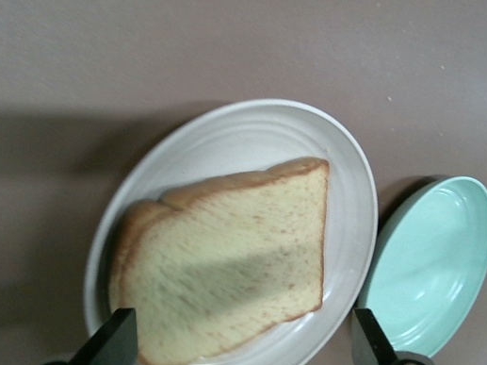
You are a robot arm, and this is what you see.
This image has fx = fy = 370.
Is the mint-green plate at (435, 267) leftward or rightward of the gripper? right
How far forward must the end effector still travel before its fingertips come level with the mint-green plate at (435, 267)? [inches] 9
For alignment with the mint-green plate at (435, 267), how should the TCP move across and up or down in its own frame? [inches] 7 to the right, 2 down
